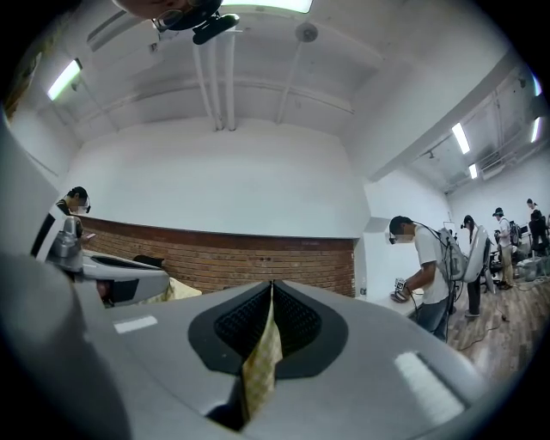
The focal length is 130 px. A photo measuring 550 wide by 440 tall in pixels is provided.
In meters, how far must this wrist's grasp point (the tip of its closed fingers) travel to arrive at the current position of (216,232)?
1.20

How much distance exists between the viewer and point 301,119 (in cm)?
165.6

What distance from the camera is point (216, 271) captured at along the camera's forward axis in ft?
3.89

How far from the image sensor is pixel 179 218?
1125 mm

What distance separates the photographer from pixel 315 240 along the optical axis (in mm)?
1448

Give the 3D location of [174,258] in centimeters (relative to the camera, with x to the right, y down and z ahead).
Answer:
(-104.6, 43.3, 113.4)

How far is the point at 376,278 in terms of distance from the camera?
1216mm

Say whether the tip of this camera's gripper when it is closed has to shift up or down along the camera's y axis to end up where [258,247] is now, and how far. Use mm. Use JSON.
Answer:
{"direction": "down", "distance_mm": 259}

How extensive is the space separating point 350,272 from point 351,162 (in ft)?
5.07

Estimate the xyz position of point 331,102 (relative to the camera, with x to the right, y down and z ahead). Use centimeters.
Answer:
(79.1, -159.1, 136.0)

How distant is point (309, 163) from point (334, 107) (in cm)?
96.2

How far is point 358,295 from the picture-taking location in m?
1.27

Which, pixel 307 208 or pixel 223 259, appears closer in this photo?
pixel 223 259

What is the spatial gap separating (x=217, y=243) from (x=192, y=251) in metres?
0.29

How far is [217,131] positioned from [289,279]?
6.712 feet

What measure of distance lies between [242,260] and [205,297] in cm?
128.2

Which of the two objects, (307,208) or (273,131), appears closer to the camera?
(307,208)

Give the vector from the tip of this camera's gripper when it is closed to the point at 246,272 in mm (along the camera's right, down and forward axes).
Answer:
(-276, 510, 1125)

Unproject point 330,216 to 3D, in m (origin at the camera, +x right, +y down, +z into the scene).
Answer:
(0.642, -0.012, 1.411)

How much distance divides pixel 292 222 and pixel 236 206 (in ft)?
1.92

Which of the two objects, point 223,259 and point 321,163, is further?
point 321,163

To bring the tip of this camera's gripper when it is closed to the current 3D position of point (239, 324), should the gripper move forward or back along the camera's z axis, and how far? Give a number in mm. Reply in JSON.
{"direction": "back", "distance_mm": 38}

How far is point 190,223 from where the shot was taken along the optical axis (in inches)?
44.68

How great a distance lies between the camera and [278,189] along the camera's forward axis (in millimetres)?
1388

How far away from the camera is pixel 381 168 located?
1199 mm
